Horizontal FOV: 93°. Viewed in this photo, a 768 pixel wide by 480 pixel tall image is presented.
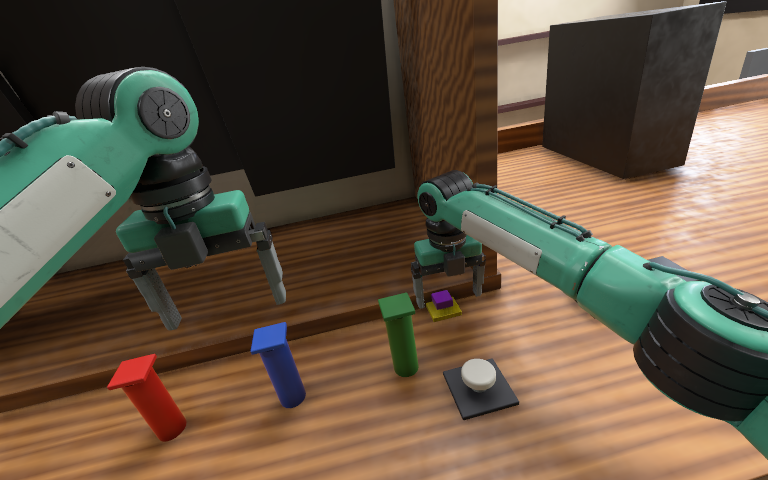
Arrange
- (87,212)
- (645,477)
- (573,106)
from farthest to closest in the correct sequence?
(573,106)
(645,477)
(87,212)

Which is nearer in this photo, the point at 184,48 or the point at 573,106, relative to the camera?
the point at 184,48

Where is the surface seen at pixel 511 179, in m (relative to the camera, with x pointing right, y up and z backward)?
(0.459, 0.218, -1.312)

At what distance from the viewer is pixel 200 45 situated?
710mm

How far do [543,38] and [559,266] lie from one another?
4.644m

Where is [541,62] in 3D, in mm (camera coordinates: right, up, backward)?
(1832, 2065, -4239)

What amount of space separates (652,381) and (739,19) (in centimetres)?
537.6

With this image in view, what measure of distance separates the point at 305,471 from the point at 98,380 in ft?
1.567

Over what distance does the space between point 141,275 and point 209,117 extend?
0.561 meters

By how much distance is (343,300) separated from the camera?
0.770m

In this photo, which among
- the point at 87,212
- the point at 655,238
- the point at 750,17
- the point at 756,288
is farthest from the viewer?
the point at 750,17

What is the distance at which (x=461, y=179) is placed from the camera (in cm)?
57.6

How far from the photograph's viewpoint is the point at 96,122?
0.268m

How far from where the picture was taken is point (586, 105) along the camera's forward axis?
123.9cm

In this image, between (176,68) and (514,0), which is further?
(514,0)

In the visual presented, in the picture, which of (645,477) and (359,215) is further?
(359,215)

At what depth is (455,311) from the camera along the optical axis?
73.0 cm

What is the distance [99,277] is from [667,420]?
1309mm

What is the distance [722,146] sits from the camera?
1.292m

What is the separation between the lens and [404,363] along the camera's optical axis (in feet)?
1.990

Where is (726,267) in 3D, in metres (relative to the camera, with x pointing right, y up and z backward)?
(0.699, -0.056, -0.744)

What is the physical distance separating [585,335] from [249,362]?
625mm

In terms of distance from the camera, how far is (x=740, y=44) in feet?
12.420
